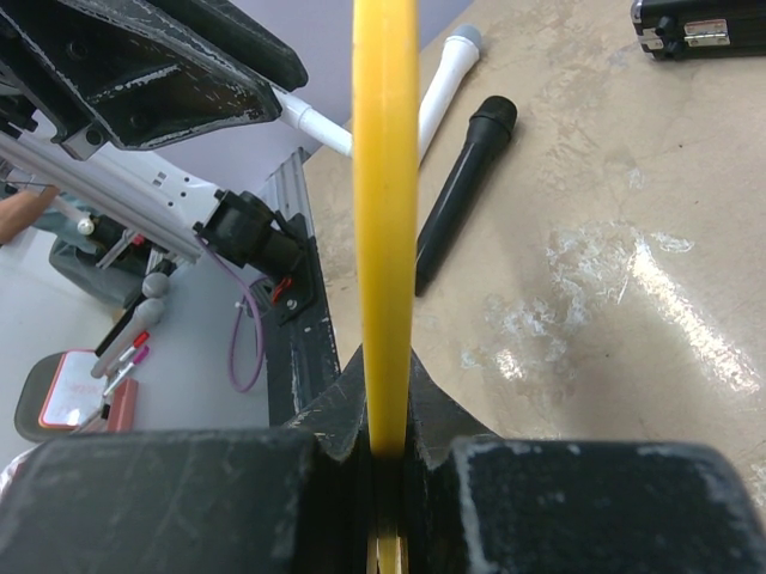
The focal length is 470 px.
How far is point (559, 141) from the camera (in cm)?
47.1
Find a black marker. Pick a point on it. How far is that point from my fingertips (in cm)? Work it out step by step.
Where the fingertips would meet: at (388, 351), depth ≈ 14.9 cm
Black marker: at (491, 128), depth ≈ 49.1 cm
Forward = object depth − fingertip depth = 49.1 − 14.9 = 34.2 cm
Right of the fingertips ≈ 10.5 cm
Down from the fingertips ≈ -19.2 cm
Total distance = √(forward² + right² + down²) = √(34.2² + 10.5² + (-19.2)²) = 40.6 cm
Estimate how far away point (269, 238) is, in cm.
62.7
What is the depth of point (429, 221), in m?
0.496
